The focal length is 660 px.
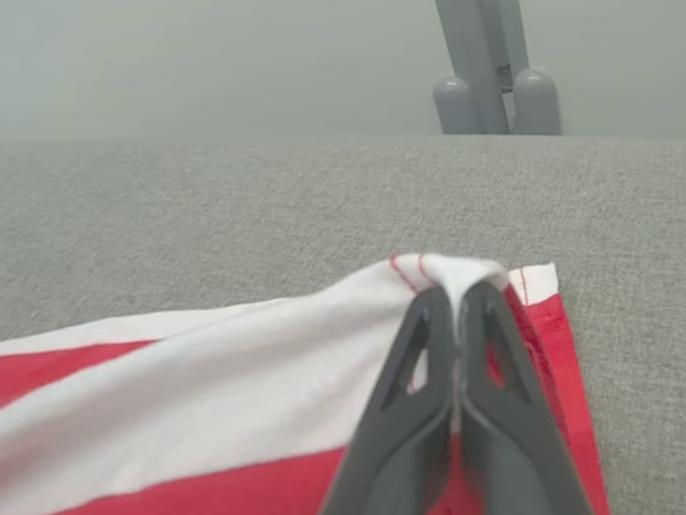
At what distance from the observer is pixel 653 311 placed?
202 millimetres

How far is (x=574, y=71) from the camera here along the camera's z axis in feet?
1.458

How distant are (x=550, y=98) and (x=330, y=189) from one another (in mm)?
241

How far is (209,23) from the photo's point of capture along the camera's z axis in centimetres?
55.6

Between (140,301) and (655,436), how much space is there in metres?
0.203

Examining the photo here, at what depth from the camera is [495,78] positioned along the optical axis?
18.65 inches

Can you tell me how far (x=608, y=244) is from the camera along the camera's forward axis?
0.229m

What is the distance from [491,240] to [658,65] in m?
0.259

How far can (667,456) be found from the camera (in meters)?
0.168

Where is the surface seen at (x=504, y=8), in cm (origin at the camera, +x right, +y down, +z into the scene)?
(11.0, -17.1, 42.9)

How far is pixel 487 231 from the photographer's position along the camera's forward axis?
0.830 ft

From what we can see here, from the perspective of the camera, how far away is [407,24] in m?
0.467

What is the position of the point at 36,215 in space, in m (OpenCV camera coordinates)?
(-0.164, -0.024, 0.383)

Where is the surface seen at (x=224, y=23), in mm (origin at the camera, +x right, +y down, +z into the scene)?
(-98, -194, 549)

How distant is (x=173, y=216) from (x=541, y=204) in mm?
177

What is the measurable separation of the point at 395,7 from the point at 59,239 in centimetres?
26.8

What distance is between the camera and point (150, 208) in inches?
13.60
